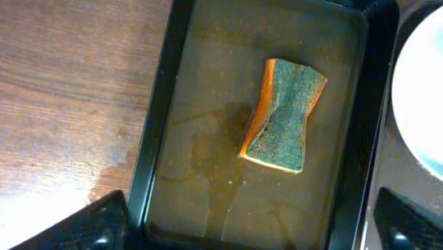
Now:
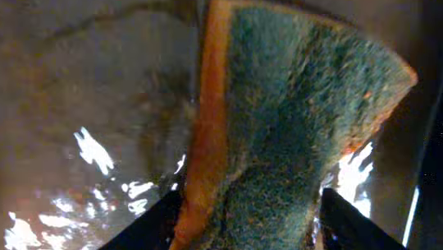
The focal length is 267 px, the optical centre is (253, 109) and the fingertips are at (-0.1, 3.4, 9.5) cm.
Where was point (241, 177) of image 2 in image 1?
[276, 110]
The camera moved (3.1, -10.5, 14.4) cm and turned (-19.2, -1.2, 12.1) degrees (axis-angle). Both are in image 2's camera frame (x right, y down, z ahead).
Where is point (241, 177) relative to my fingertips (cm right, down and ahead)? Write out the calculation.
Match in image 1: (276, 110)
Lens distortion: small
Corrected for the turn = (276, 110) rotated by (19.2, 1.2, -12.1) degrees = (273, 12)
Shift in y = 12 - 177 = -165 px
Pixels from centre = 12 - 109 = -97 px
Depth = (focal length * move down - pixels from centre * move ahead) / shift = (267 * (-10.5) - (-97) * 14.4) / (-165) = (-2803.5 - (-1396.8)) / (-165) = -1406.7 / (-165) = 8.5 cm
Right of the camera = (x - centre x) * depth / focal length = (241 - 253) * 8.5 / 267 = -0.4 cm
Down from the camera = (y - centre y) * depth / focal length = (177 - 109) * 8.5 / 267 = 2.2 cm
Offset = (right, down, depth) - fingertips = (-0.4, 2.2, 8.5) - (-0.1, 3.4, 9.5) = (-0.3, -1.2, -1.0) cm
Between the fingers? maybe
